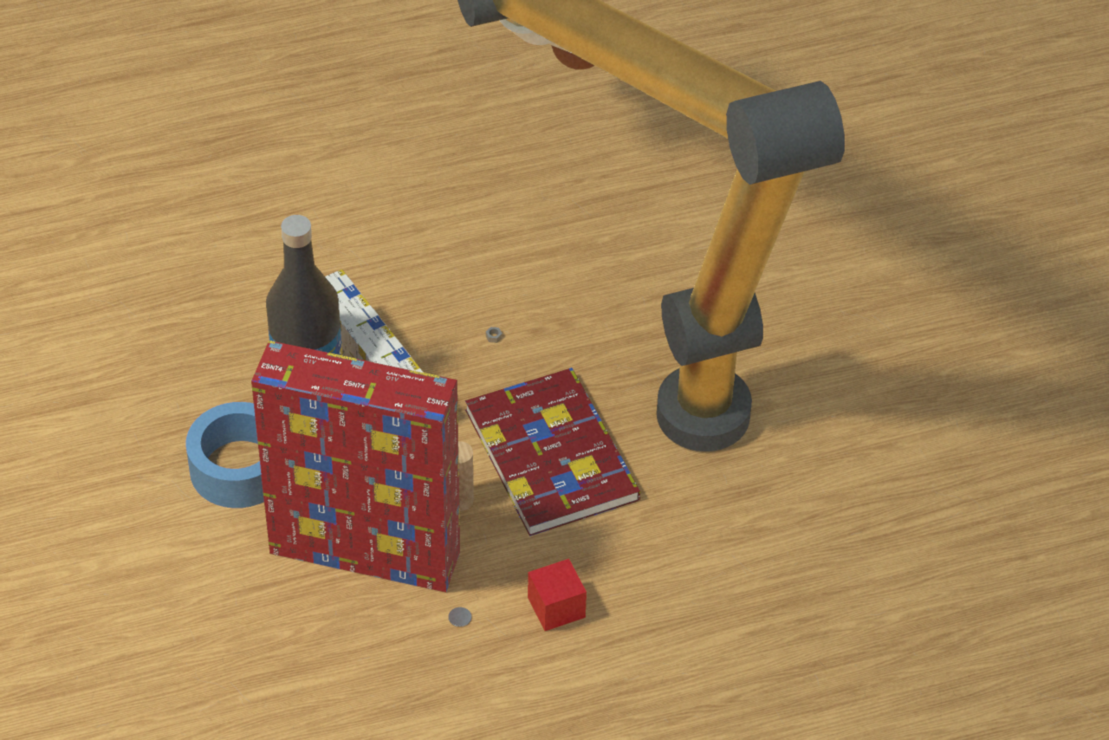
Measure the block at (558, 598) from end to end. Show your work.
True size ≈ 6.2 cm
Edges: (547, 565), (566, 623)
Apparent size = sqrt((566 - 547)^2 + (623 - 565)^2) = 61 px
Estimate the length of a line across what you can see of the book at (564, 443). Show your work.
True size ≈ 13.2 cm
Edges: (500, 477), (603, 424)
Apparent size = sqrt((603 - 500)^2 + (477 - 424)^2) = 116 px
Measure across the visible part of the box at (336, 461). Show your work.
True size ≈ 20.4 cm
Edges: (258, 445), (458, 487)
Apparent size = sqrt((458 - 258)^2 + (487 - 445)^2) = 204 px
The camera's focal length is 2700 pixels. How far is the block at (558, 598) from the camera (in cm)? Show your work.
Depth = focal length * true size / apparent size = 2700 * 6.2 / 61 = 274.4 cm
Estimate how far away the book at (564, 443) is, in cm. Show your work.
Depth = focal length * true size / apparent size = 2700 * 13.2 / 116 = 307.2 cm
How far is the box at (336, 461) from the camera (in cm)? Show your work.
Depth = focal length * true size / apparent size = 2700 * 20.4 / 204 = 270.0 cm
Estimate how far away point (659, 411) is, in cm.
293.3
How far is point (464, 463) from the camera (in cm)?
281.5
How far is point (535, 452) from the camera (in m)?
2.907
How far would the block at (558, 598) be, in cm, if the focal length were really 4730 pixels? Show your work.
Depth = focal length * true size / apparent size = 4730 * 6.2 / 61 = 480.8 cm
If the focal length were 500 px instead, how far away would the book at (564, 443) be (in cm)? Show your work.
Depth = focal length * true size / apparent size = 500 * 13.2 / 116 = 56.9 cm
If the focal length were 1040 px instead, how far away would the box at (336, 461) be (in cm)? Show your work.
Depth = focal length * true size / apparent size = 1040 * 20.4 / 204 = 104.0 cm
